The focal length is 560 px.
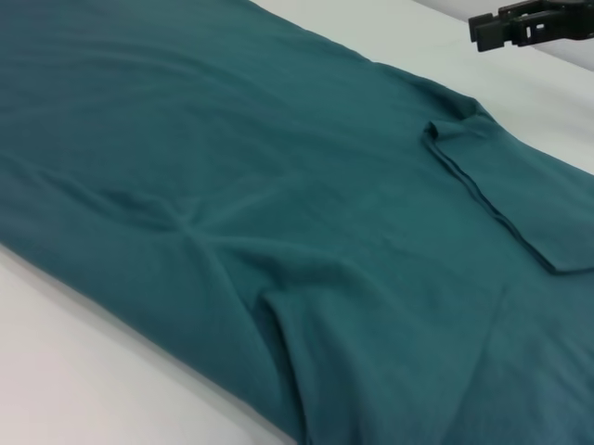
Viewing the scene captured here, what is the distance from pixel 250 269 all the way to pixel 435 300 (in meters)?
0.106

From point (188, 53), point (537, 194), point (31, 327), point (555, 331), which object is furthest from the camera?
point (188, 53)

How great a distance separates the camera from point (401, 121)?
518mm

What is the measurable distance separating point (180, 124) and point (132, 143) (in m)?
0.049

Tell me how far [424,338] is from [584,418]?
0.265ft

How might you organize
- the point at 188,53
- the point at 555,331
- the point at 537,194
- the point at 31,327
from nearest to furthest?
the point at 31,327 < the point at 555,331 < the point at 537,194 < the point at 188,53

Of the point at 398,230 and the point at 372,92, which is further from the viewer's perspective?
the point at 372,92

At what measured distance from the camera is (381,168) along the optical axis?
0.439 m

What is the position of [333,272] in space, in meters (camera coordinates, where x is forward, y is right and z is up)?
(0.324, 0.025, -0.027)

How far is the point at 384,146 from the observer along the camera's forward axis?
1.543 feet

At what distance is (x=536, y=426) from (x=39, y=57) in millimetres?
459

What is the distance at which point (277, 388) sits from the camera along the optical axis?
249mm

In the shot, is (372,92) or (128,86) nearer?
(128,86)

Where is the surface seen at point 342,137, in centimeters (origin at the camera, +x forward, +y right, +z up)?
(47.0, 4.3, 7.4)

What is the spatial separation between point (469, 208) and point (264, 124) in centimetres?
17.4

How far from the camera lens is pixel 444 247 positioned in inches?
14.38

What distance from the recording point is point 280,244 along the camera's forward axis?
336 mm

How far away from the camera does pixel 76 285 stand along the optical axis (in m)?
0.281

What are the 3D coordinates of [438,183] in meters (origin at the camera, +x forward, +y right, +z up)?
(0.435, 0.114, 0.033)

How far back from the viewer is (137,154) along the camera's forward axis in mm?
390

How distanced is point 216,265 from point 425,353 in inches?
4.67

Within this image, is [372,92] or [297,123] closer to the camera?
[297,123]

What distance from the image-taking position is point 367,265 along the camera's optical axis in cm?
33.5
